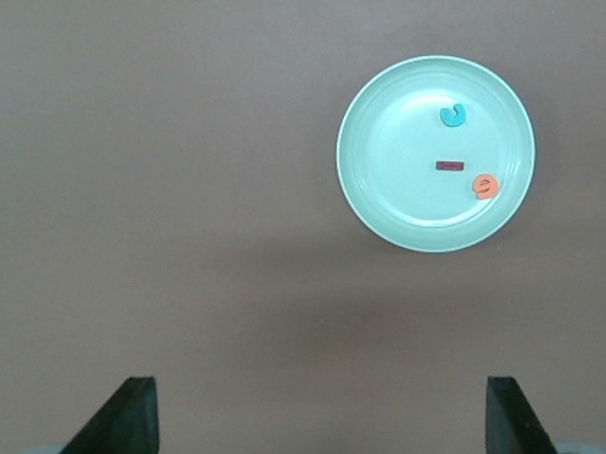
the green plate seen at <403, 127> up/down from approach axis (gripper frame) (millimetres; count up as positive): 78
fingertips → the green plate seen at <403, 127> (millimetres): 428
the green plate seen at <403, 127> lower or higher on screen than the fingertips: higher
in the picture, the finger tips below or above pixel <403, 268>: below
